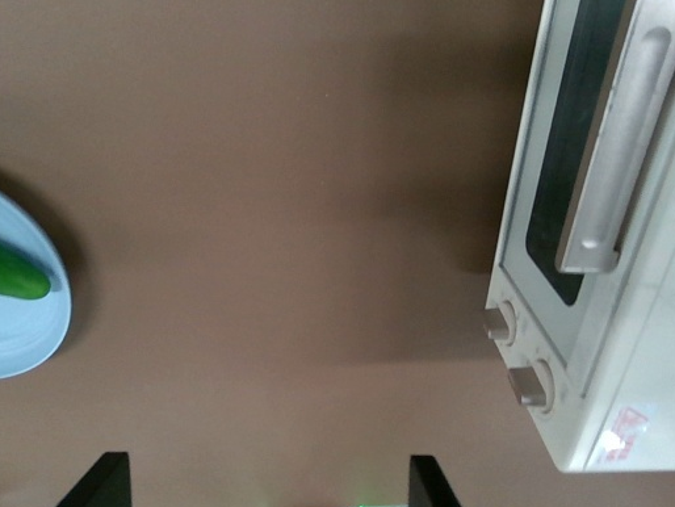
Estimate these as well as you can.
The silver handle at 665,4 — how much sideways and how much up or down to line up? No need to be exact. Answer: Right: 6 inches, then up: 6 inches
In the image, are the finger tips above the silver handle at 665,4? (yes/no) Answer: No
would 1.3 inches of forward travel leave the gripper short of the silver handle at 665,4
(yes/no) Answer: Yes
